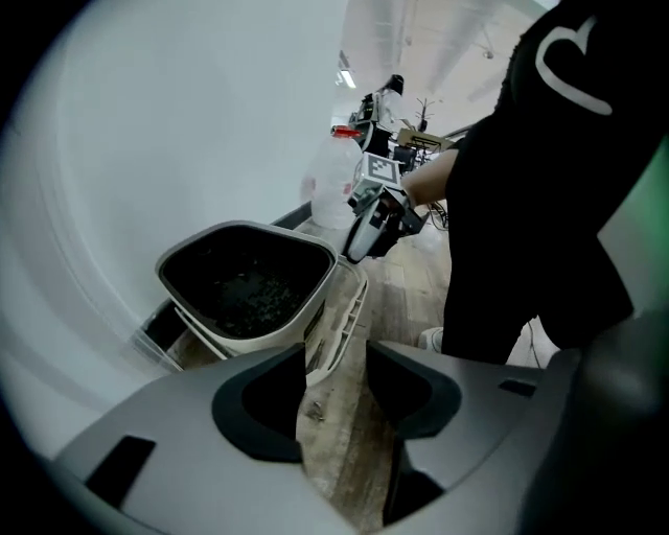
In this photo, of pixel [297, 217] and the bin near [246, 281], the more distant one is pixel [297, 217].
